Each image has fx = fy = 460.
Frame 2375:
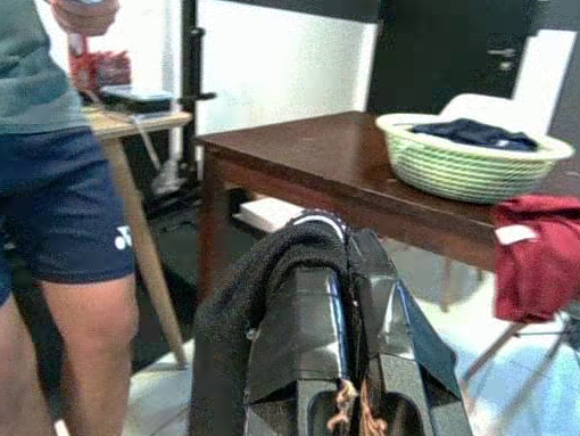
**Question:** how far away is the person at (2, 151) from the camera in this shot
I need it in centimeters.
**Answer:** The depth is 53.6 cm.

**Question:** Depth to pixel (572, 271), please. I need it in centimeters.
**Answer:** 52.1 cm.

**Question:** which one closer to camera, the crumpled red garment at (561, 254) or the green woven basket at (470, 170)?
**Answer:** the crumpled red garment

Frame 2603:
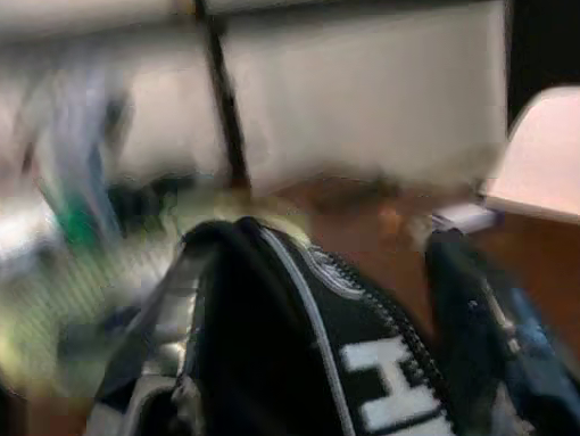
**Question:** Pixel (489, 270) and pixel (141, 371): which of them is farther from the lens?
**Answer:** I think pixel (489, 270).

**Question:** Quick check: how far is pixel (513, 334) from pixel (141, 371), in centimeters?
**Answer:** ~6.1 cm

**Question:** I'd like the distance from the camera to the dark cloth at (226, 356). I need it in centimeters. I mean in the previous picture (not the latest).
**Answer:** 10.0 cm.

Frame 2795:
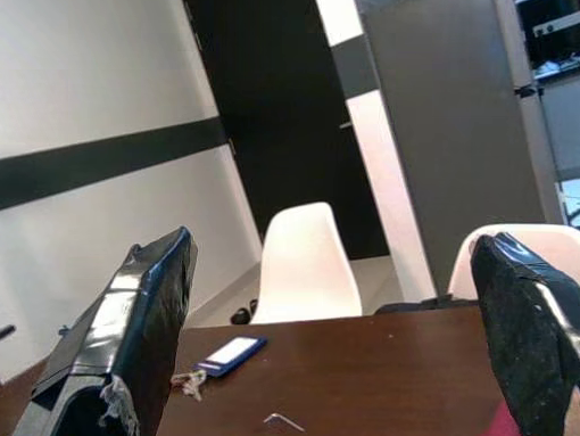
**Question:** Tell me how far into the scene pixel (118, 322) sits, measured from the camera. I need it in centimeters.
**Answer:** 7.4 cm or so.

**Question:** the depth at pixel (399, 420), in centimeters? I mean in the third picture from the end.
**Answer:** I'd say 6.6 cm.

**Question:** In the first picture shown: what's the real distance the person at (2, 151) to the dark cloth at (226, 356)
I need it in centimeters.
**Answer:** Looks like 55.5 cm.

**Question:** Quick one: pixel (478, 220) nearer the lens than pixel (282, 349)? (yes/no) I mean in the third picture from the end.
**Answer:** no

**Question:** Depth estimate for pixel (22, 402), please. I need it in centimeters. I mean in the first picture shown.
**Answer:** 63.3 cm, roughly.

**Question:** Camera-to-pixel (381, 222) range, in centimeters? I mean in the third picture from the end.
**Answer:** 66.8 cm from the camera.

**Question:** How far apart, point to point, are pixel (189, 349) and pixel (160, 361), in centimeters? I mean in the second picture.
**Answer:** 0.5 cm or so.

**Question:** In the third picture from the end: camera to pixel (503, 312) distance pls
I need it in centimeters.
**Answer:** Maybe 57.6 cm.

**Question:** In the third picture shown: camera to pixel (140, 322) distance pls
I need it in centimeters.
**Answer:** About 7.4 cm from the camera.

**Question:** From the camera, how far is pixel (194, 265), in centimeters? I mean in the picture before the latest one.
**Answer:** That's 8.9 cm.

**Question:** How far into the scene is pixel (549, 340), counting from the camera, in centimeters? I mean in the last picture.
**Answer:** Close to 7.6 cm.

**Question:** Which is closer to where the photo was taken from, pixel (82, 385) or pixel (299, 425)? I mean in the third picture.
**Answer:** Closer: pixel (82, 385)

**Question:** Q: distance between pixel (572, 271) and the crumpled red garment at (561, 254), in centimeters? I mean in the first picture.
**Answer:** It comes to 2.3 cm.

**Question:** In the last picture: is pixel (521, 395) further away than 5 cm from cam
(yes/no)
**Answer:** yes

